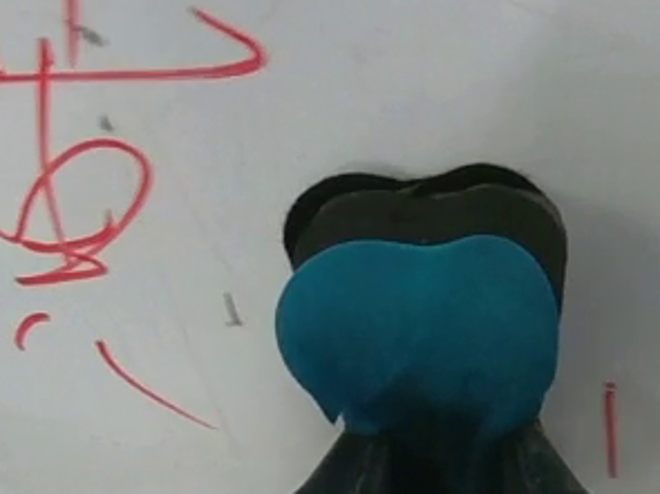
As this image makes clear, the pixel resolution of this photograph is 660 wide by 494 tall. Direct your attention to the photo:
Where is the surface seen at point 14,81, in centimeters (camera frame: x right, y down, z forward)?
(-4.6, -2.4, 15.3)

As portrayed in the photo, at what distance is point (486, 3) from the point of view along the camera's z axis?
5.12 inches

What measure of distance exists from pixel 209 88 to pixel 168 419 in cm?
7.1

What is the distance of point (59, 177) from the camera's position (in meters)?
0.161

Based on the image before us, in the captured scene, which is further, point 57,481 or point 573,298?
point 57,481

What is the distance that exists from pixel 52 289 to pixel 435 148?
0.073m

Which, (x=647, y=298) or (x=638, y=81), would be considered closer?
(x=638, y=81)

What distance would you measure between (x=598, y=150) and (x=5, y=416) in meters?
0.126

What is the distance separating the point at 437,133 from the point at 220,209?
0.038 m

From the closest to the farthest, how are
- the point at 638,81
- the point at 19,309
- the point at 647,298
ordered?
the point at 638,81, the point at 647,298, the point at 19,309

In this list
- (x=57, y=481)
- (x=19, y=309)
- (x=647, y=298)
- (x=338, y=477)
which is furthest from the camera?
(x=57, y=481)

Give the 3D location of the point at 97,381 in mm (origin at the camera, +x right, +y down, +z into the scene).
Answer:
(-42, 25, 185)

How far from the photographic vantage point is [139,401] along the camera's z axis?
0.612ft

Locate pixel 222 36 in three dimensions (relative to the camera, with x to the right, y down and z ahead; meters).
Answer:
(-0.014, -0.029, 0.141)

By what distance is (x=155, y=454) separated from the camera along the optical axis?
19.4 cm

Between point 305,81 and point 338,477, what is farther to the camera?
point 305,81

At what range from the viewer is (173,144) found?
153mm

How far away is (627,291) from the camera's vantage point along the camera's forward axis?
15.3 centimetres

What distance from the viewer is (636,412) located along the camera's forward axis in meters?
0.167

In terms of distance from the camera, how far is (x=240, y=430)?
0.611 feet

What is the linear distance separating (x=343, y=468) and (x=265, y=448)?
0.075 m

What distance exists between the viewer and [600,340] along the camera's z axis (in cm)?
15.9

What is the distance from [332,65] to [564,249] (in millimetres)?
42
